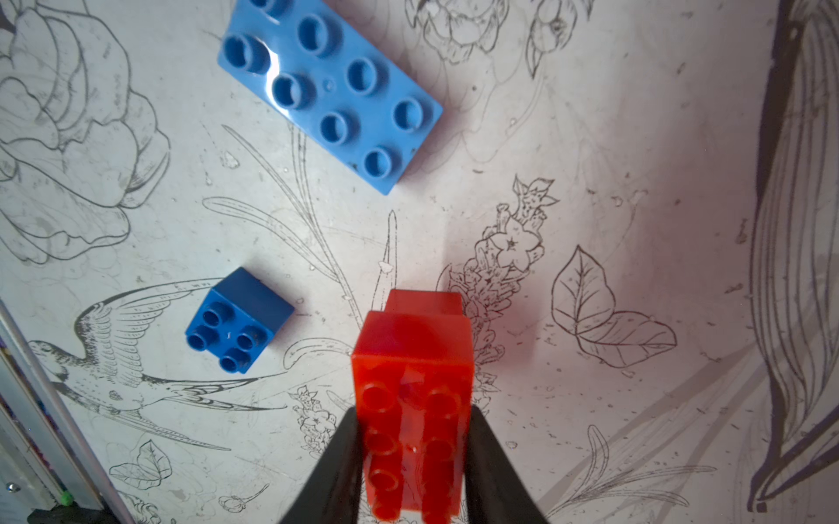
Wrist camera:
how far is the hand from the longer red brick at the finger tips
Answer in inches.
0.8 inches
